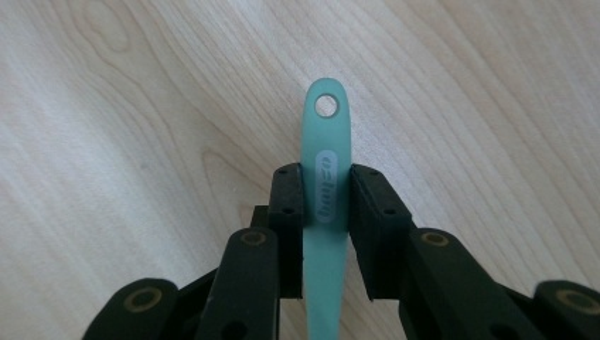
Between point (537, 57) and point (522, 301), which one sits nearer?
point (522, 301)

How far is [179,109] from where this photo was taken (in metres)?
0.131

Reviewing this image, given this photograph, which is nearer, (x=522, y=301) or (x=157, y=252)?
(x=522, y=301)

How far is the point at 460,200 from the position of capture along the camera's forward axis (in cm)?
13.5

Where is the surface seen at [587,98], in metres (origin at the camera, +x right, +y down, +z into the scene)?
(0.124, -0.031, 0.132)

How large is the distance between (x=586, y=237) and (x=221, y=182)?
0.164 metres

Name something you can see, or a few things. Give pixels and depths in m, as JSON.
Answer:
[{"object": "teal handle", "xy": [326, 170], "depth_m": 0.098}]

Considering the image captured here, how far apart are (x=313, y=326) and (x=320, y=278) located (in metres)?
0.022

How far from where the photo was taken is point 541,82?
5.15 inches

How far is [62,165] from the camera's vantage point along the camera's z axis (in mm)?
132

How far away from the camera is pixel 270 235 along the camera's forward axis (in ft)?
0.234

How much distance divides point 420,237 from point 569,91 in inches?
4.62

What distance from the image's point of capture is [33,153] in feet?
0.431

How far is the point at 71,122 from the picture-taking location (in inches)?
5.14

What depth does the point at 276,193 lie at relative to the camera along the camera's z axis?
0.279ft

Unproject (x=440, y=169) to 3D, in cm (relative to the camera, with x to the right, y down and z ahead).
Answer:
(6.2, 0.0, 13.4)

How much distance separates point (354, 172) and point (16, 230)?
0.487 ft
